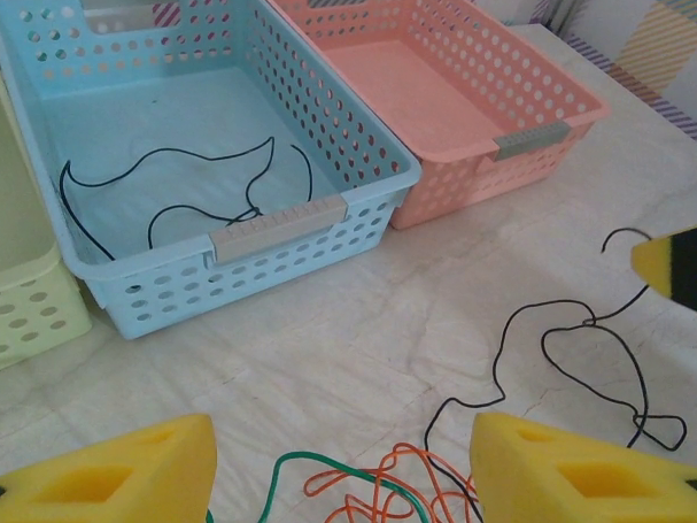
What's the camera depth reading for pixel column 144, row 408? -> 9.9 inches.
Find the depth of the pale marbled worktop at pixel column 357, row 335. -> 11.9 inches.
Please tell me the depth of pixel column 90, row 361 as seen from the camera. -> 10.3 inches.
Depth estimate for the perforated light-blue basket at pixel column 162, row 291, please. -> 9.7 inches.
